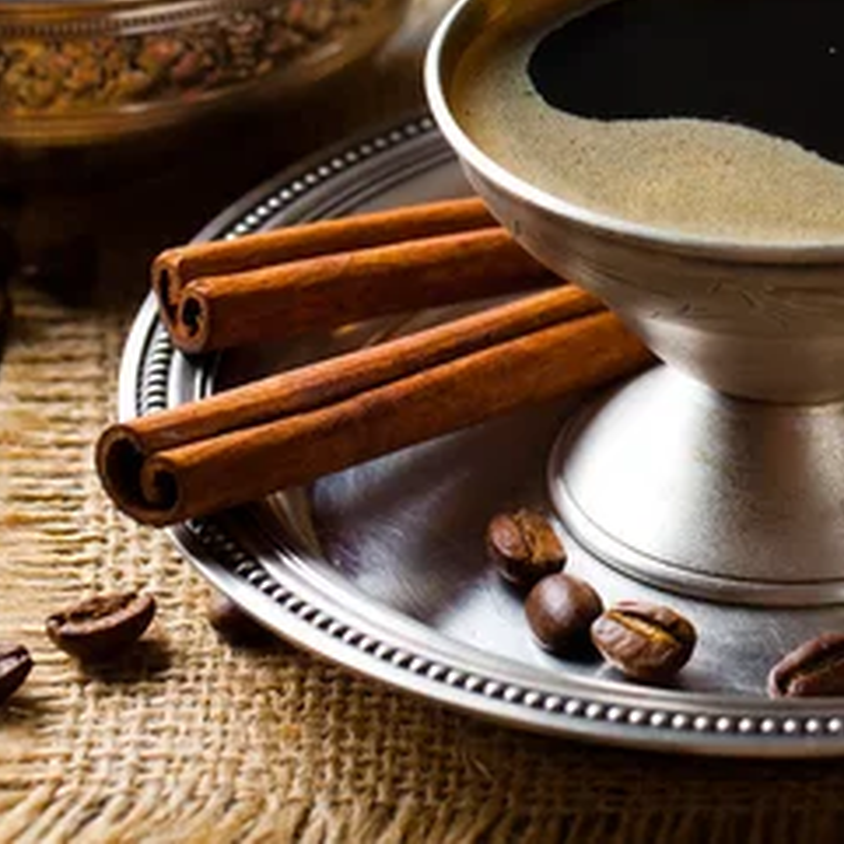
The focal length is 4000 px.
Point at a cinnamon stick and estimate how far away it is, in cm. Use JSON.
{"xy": [351, 414], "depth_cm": 45.8}
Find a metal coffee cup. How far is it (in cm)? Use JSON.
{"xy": [800, 330], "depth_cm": 42.8}
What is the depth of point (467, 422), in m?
0.47
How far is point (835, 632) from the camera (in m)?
0.44
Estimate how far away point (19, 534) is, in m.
0.47
